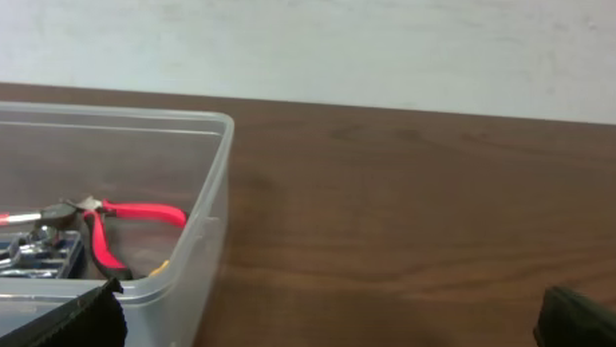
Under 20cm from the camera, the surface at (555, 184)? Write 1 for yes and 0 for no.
0
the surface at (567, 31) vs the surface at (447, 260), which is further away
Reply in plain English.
Out of the surface at (567, 31) and the surface at (447, 260), the one further from the camera is the surface at (567, 31).
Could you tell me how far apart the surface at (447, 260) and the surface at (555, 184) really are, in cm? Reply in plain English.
The estimated distance from the surface at (555, 184) to the surface at (447, 260) is 20.0cm.
